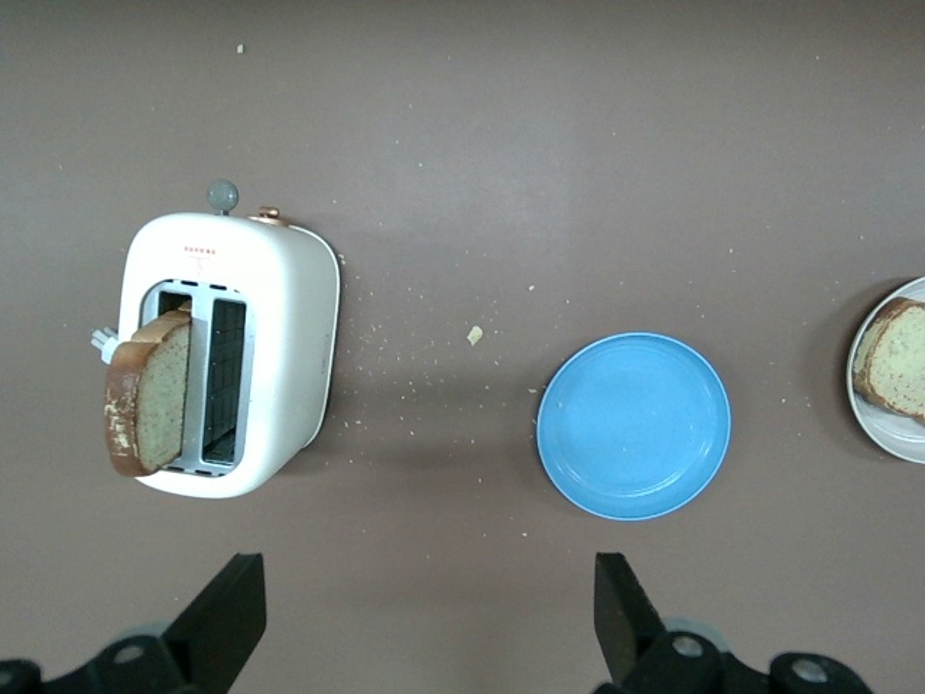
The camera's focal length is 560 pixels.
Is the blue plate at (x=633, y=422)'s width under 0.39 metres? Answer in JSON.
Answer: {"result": true}
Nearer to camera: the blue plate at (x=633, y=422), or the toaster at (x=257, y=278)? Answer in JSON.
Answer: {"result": "toaster"}
